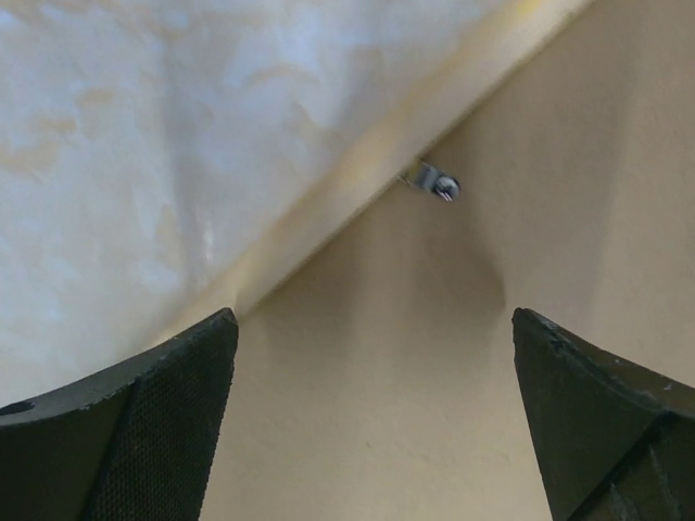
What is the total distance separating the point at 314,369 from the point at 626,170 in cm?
13.0

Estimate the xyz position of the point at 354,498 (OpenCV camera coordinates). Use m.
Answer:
(0.003, 0.101, 0.198)

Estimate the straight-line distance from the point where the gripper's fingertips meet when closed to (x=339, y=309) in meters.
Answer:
0.026

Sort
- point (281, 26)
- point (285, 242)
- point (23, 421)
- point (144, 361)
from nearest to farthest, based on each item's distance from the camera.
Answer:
point (23, 421)
point (144, 361)
point (281, 26)
point (285, 242)

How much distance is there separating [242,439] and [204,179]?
105 mm

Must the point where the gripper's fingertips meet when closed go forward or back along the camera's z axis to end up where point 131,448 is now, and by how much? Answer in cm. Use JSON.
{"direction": "back", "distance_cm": 6.2}

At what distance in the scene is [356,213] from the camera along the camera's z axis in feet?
0.524

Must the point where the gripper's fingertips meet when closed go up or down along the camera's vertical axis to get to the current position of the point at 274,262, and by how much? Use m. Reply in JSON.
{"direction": "up", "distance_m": 0.019}

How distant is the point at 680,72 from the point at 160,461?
178 mm

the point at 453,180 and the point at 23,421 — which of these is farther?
the point at 453,180

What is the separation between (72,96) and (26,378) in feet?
0.366

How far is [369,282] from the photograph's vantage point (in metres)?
0.167

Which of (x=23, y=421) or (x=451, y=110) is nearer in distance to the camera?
(x=23, y=421)

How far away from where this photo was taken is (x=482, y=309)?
6.59 inches

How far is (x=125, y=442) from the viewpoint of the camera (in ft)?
0.276

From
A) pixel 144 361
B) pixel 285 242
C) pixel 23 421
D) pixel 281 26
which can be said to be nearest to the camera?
pixel 23 421

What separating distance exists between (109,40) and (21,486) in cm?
13.5

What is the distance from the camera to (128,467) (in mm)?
85

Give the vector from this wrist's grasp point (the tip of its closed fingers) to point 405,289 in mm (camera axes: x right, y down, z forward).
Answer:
(12, -9, 18)

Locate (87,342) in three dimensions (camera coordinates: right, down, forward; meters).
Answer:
(-0.098, 0.031, 0.183)

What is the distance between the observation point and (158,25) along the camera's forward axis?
146 mm

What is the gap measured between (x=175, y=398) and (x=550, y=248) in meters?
0.125

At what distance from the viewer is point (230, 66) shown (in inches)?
5.85

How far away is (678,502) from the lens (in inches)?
2.56

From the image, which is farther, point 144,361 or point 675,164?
point 675,164

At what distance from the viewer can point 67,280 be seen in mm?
175

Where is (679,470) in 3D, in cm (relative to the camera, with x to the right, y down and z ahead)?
(4.8, 3.1, 6.5)
